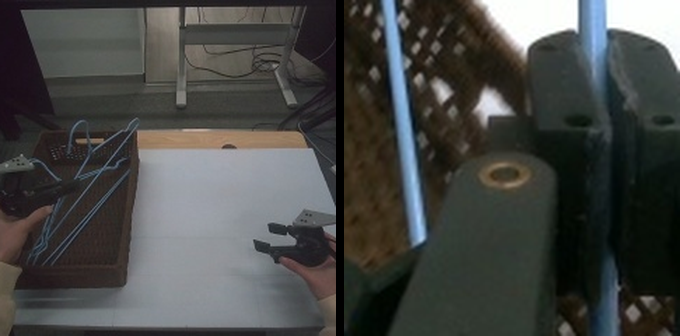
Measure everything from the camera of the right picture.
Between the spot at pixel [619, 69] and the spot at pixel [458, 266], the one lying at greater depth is the spot at pixel [619, 69].
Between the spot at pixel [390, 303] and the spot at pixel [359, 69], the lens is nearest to the spot at pixel [390, 303].
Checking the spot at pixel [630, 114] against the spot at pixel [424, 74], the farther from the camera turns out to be the spot at pixel [424, 74].
